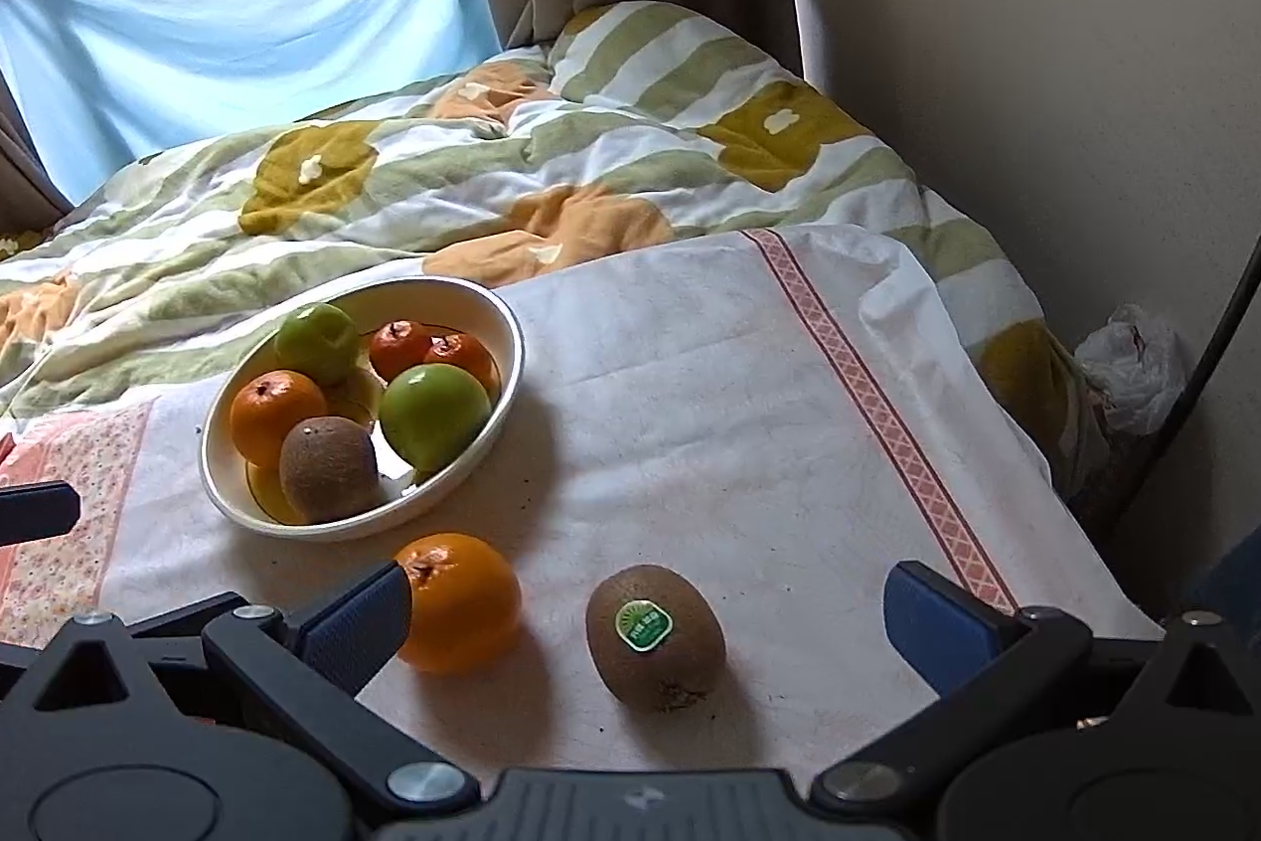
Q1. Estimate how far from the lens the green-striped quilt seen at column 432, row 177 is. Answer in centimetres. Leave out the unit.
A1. 93.0

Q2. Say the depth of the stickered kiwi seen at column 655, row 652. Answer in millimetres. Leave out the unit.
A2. 259

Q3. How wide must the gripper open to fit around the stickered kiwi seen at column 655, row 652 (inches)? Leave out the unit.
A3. 2.0

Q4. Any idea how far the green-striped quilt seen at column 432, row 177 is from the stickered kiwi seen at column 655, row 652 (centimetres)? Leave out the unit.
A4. 82.0

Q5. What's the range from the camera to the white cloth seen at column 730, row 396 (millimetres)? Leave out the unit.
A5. 397

